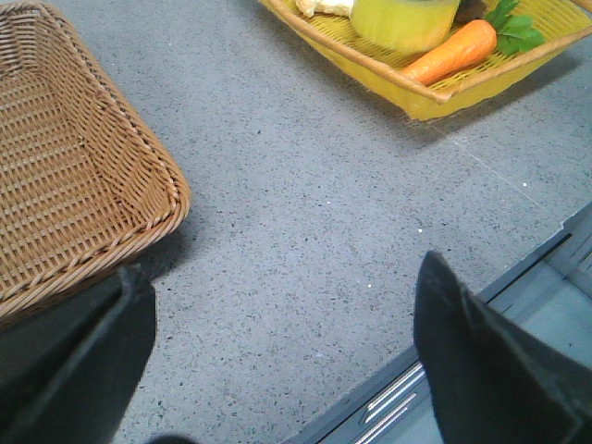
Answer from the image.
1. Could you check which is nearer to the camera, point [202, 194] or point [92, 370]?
point [92, 370]
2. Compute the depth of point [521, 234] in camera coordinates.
around 378 millimetres
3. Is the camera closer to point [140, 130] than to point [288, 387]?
no
